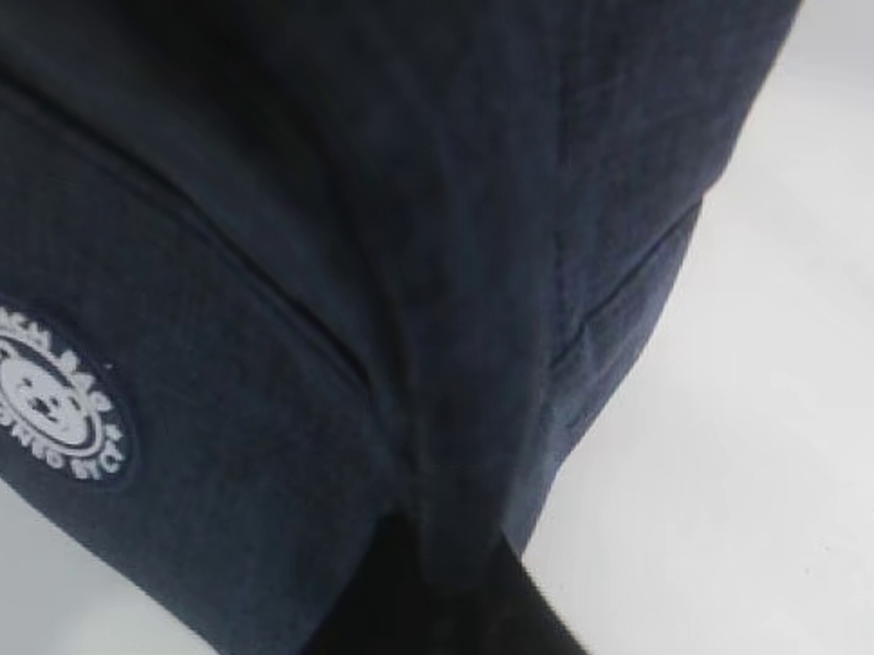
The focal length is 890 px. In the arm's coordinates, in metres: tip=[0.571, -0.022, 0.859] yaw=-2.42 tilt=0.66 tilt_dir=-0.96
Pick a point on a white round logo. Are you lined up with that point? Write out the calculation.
White round logo: pixel (40, 388)
Going straight down, the gripper lands at: (402, 612)
Error right in the image ≈ -0.063 m
Error up in the image ≈ 0.034 m
Image right, in the arm's axes = (cos(yaw), sin(yaw)) = (cos(-2.42), sin(-2.42)) = (-0.751, -0.661)
Image up, in the arm's axes = (-sin(yaw), cos(yaw)) = (0.661, -0.751)
Move = error right · image right + error up · image up = -0.063 · (-0.751, -0.661) + 0.034 · (0.661, -0.751) = (0.070, 0.016) m
Goal = tip + move = (0.571, -0.022) + (0.070, 0.016) = (0.641, -0.006) m
Distance to move = √(0.070² + 0.016²) = 0.072 m
Lined up (within 0.02 m)? 0.072 ≥ 0.02, so no
